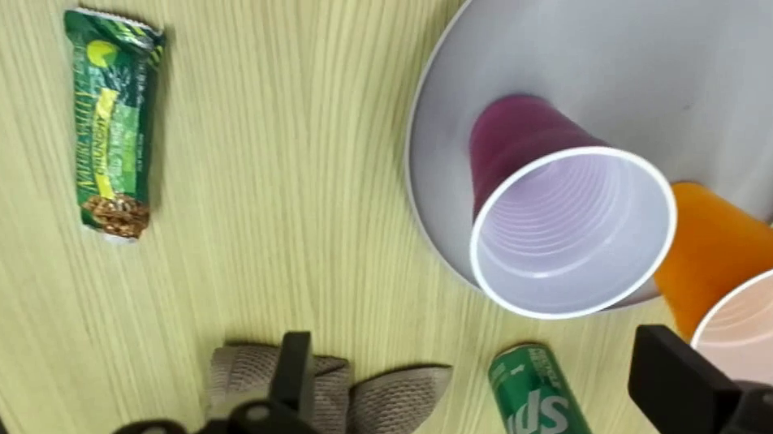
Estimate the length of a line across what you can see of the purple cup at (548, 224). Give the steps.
Real size ≈ 8.9 cm
Edges: (501, 304), (599, 140)
Size in pixels = √((599 − 501)² + (304 − 140)²) = 191 px
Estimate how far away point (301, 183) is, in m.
0.382
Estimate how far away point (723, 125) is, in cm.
36.8
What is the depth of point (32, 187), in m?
0.373
